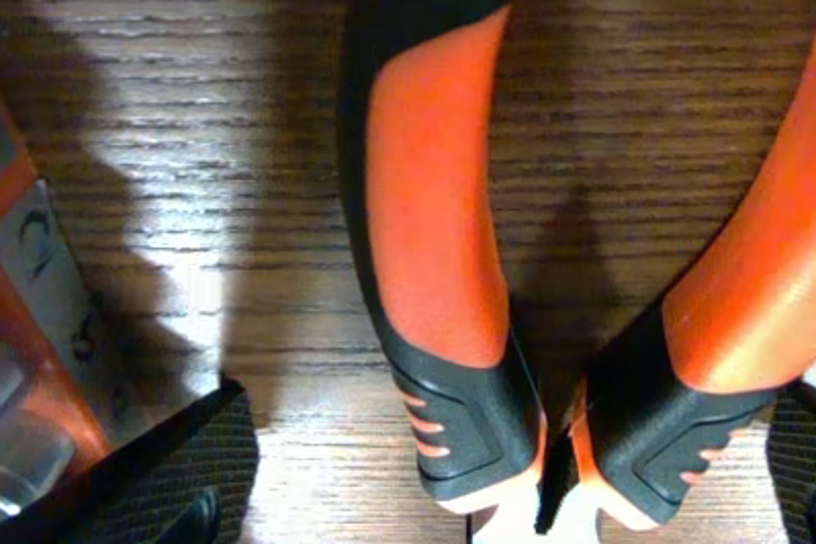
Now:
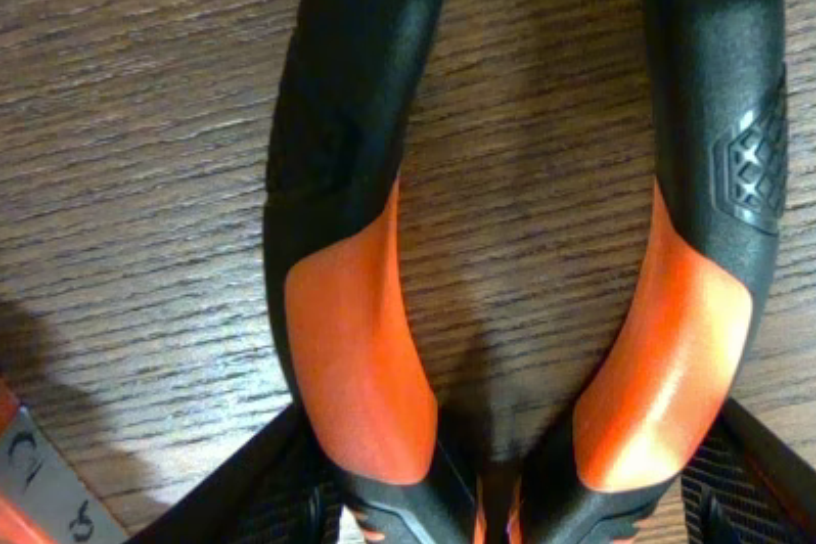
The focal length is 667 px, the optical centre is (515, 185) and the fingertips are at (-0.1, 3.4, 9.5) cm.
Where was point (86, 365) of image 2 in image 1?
[140, 142]
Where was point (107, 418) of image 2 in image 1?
[145, 217]
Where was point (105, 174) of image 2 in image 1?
out of view
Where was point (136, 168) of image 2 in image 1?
out of view
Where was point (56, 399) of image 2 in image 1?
[86, 180]
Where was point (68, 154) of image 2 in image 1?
out of view
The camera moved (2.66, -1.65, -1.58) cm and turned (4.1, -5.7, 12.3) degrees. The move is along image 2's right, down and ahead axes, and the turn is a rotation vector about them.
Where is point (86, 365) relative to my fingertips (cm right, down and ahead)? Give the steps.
Match in image 1: (140, 142)
Lens distortion: small
With the camera's turn undone = (140, 142) rotated by (-4.1, 5.7, -12.3) degrees = (226, 261)
Parallax in x = 226 − 86 = 140 px
Pixels from centre = 226 − 515 = -289 px
Depth = (focal length × move right − pixels from centre × move ahead) / parallax = (667 × 2.66 − (-289) × (-1.58)) / 140 = (1774.22 − 456.62) / 140 = 1317.6 / 140 = 9.4 cm
Right of the camera = (x − centre x) × depth / focal length = (86 − 515) × 9.4 / 667 = -6.0 cm
Down from the camera = (y − centre y) × depth / focal length = (365 − 185) × 9.4 / 667 = 2.5 cm
From the fingertips = (right, down, depth) − fingertips = (-6.0, 2.5, 9.4) − (-0.1, 3.4, 9.5) = (-5.9, -0.9, -0.1) cm
Would closing now pinch that exact spot? no
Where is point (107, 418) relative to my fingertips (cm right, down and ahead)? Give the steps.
Match in image 1: (145, 217)
Lens distortion: small
With the camera's turn undone = (145, 217) rotated by (-4.1, 5.7, -12.3) degrees = (243, 331)
Parallax in x = 243 − 107 = 136 px
Pixels from centre = 243 − 515 = -272 px
Depth = (focal length × move right − pixels from centre × move ahead) / parallax = (667 × 2.66 − (-272) × (-1.58)) / 136 = (1774.22 − 429.76) / 136 = 1344.46 / 136 = 9.9 cm
Right of the camera = (x − centre x) × depth / focal length = (107 − 515) × 9.9 / 667 = -6.1 cm
Down from the camera = (y − centre y) × depth / focal length = (418 − 185) × 9.9 / 667 = 3.5 cm
From the fingertips = (right, down, depth) − fingertips = (-6.1, 3.5, 9.9) − (-0.1, 3.4, 9.5) = (-6.0, 0.1, 0.4) cm
Would closing now pinch that exact spot? no
